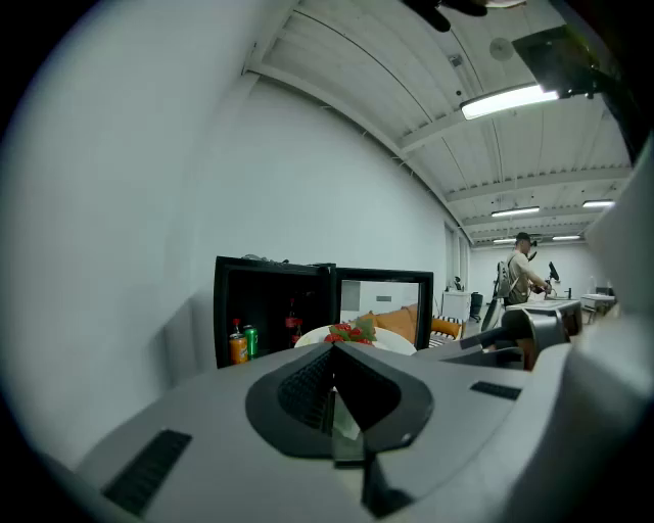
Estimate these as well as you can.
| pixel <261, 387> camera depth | 50 mm |
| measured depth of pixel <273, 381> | 55 mm |
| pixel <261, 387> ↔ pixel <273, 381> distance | 6 mm |
